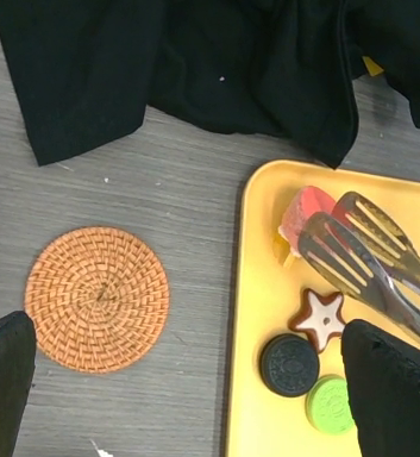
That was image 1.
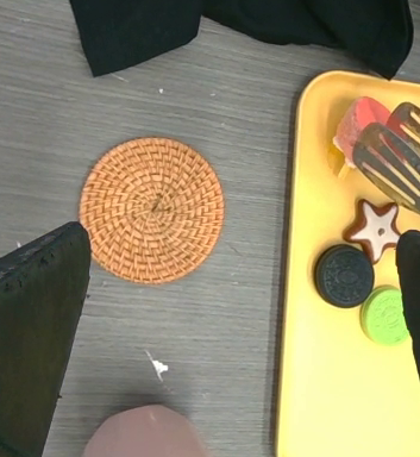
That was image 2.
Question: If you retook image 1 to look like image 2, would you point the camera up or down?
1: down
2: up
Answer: 1: down

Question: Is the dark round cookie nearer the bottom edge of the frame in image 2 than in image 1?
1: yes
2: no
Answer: 2: no

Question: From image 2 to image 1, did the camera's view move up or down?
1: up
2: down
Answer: 1: up

